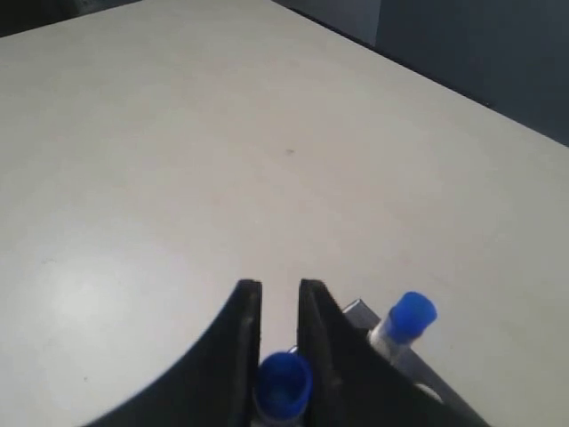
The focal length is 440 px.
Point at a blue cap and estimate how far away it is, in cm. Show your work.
Pixel: (413, 313)
Endpoints: (390, 337), (427, 298)
Size in the image = √((427 - 390)² + (337 - 298)²) = 54 px
Physical size ≈ 1.8 cm
Depth = focal length × physical size / size in the image = 440 × 1.8 / 54 = 14.7 cm
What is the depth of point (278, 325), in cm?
26.7
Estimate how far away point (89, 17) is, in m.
0.60
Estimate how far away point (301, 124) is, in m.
0.42
